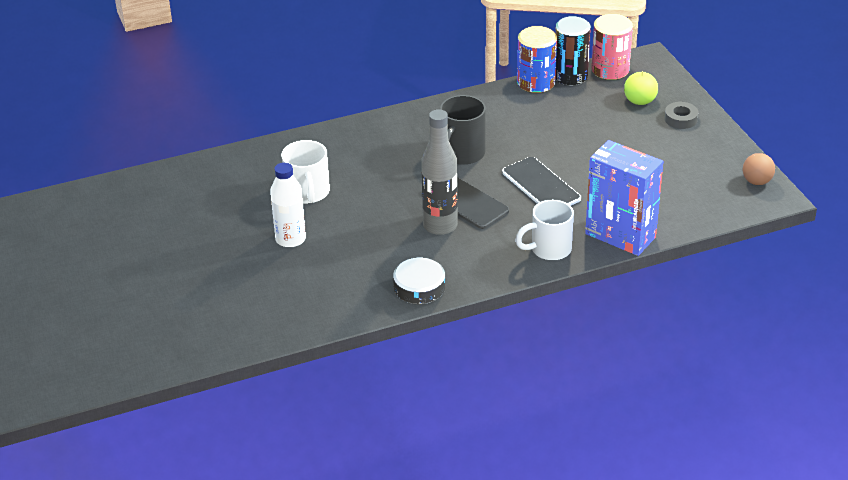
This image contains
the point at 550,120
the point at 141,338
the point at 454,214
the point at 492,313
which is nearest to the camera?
the point at 141,338

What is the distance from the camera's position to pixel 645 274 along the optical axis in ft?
12.933

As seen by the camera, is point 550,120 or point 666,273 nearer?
point 550,120

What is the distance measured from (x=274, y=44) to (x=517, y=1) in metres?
1.008

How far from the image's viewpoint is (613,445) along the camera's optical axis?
3.493 metres

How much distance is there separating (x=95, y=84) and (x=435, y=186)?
91.97 inches

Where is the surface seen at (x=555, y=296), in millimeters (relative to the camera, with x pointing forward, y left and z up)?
(3884, -332, -142)

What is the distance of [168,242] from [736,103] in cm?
233.8

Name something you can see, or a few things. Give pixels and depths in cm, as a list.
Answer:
- box (623, 197): 254.8 cm
- mug (466, 127): 275.6 cm

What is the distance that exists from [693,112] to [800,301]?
1.129 metres

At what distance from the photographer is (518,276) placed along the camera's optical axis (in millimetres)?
2568

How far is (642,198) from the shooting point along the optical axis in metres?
2.524

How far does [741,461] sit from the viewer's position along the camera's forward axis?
3449 mm

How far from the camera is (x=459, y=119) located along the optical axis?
2.840 m

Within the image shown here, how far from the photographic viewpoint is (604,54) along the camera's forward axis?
2.971 meters

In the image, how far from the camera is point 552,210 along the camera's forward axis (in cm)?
261.3

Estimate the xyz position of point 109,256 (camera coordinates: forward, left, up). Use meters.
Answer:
(2.629, 0.537, -0.028)

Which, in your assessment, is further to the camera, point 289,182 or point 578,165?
point 578,165
